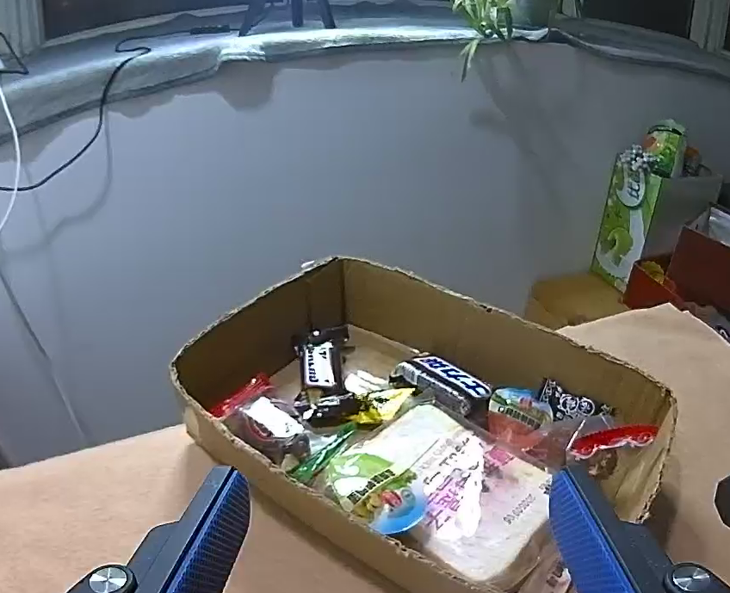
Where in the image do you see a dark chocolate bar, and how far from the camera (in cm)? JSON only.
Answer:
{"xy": [444, 383], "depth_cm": 32.4}

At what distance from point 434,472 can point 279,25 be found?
27.40 inches

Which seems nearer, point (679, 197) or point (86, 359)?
point (86, 359)

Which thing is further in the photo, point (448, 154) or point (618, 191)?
point (618, 191)

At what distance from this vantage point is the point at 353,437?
0.306m

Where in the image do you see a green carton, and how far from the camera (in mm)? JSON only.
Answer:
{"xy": [633, 201], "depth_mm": 827}

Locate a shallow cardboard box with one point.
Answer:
(654, 441)

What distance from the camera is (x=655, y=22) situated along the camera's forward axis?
61.52 inches

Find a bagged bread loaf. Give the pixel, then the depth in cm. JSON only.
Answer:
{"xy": [460, 502], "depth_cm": 22.9}

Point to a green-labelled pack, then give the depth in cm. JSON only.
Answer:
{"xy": [368, 491], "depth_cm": 22.1}

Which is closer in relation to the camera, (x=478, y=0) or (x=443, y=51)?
(x=478, y=0)

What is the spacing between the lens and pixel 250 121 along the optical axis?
62.2cm

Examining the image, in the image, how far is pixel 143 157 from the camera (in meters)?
0.597

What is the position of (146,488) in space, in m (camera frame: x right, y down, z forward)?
(-0.134, 0.113, 0.287)

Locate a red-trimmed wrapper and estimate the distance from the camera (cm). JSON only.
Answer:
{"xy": [608, 439], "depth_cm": 23.6}

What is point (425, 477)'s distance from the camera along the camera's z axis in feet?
0.807

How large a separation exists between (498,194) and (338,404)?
1.907 feet

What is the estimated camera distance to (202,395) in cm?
31.2

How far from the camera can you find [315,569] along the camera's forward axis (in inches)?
9.77

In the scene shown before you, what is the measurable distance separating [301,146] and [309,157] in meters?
0.018

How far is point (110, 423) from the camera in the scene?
0.768 m

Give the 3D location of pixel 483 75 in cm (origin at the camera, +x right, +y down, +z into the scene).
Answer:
(16.1, -31.3, 68.6)

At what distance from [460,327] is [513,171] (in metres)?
0.519
